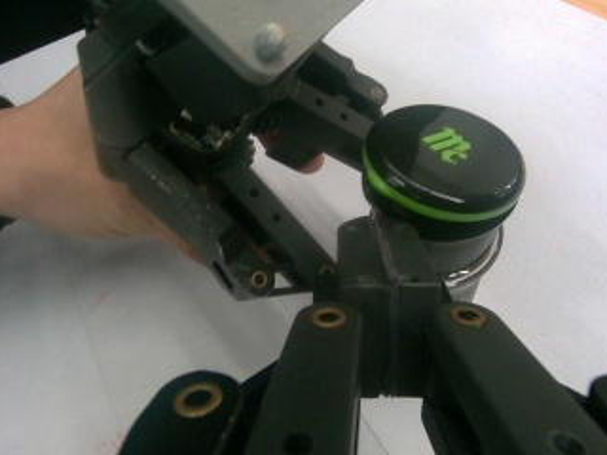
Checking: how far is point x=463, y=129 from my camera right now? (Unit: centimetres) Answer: around 10.2 cm
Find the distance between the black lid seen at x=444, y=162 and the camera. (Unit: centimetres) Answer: around 9.6 cm
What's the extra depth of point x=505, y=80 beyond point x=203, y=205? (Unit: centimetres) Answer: around 14.9 cm
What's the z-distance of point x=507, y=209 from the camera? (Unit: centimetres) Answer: around 9.3 cm
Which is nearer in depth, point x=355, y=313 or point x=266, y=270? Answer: point x=355, y=313
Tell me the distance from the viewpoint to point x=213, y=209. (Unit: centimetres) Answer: around 11.3 cm
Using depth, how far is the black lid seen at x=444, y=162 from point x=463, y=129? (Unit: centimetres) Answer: around 1.3 cm
